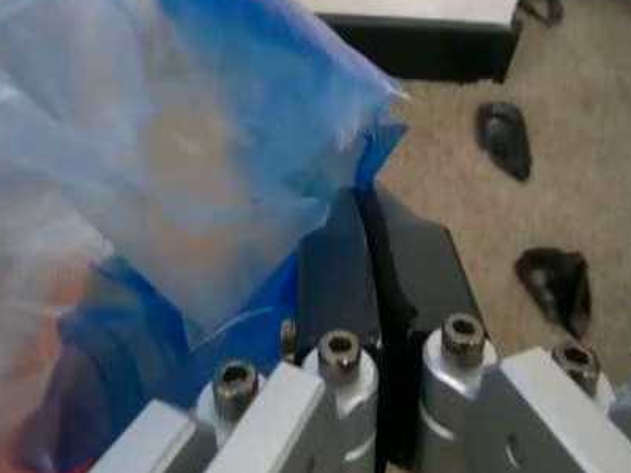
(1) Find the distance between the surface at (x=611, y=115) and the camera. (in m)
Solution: about 0.523 m
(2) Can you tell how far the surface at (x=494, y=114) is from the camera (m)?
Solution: about 0.496 m
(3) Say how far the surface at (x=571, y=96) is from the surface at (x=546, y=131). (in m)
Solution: about 0.064 m
